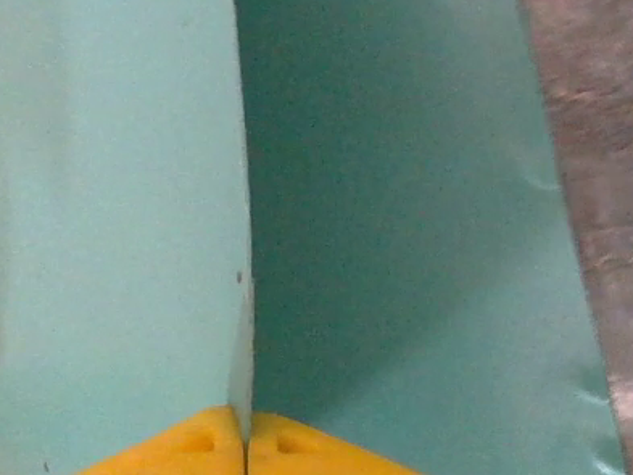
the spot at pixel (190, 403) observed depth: 191 millimetres
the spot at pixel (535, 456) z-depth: 148 millimetres
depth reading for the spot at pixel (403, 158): 136 millimetres
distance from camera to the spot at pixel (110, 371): 205 millimetres
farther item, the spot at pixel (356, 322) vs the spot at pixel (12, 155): the spot at pixel (12, 155)
